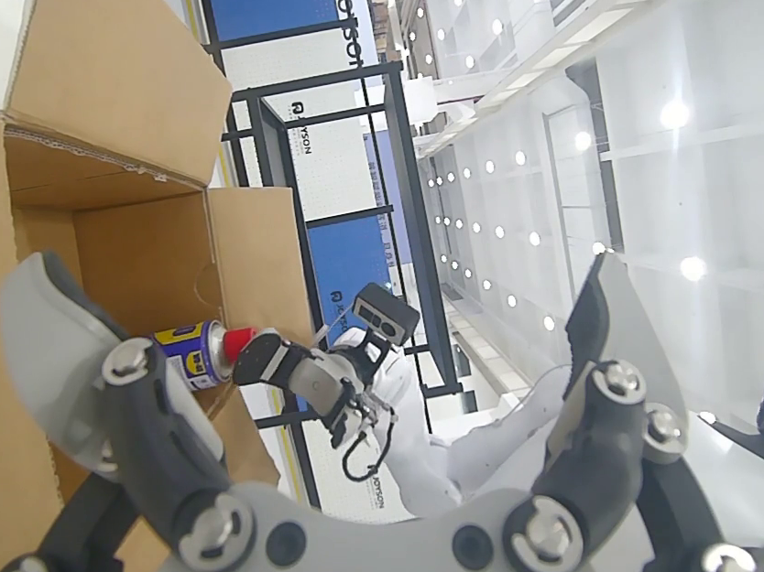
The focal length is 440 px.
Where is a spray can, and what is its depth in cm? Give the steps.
Pixel: (196, 358)
Edge pixels: (202, 321), (217, 386)
Size in the image = sqrt((217 - 202)**2 + (386 - 321)**2) = 67 px
Real size ~ 6.7 cm
Depth = focal length * real size / size in the image = 440 * 6.7 / 67 = 44.0 cm
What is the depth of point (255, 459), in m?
0.48
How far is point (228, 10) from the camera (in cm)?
317.1
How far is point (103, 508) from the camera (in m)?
0.08
